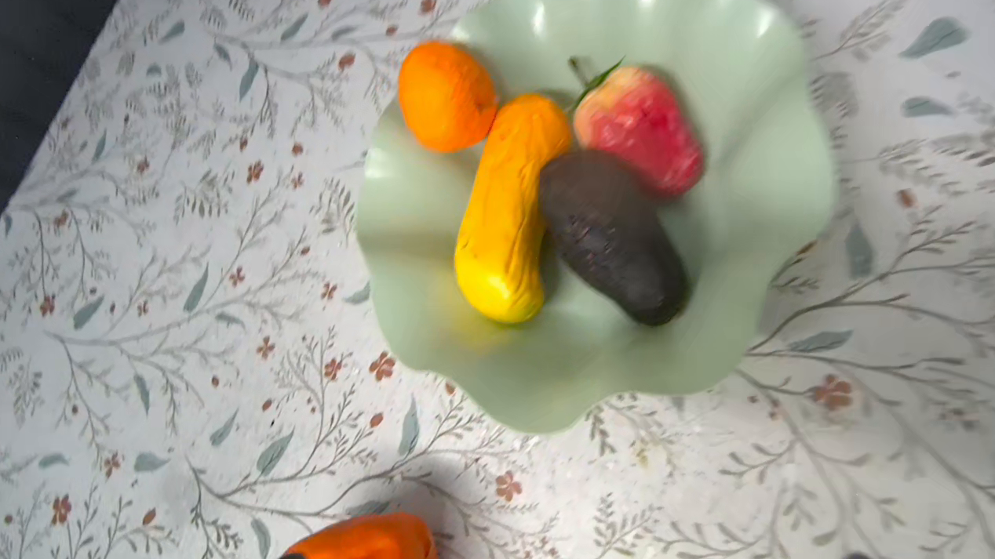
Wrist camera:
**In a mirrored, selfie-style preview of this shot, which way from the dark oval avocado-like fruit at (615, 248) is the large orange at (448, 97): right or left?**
right

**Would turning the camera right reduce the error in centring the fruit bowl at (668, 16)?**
yes

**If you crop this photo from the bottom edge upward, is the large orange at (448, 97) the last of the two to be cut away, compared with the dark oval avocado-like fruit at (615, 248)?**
yes

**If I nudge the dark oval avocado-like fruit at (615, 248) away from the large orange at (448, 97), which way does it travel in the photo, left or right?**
right

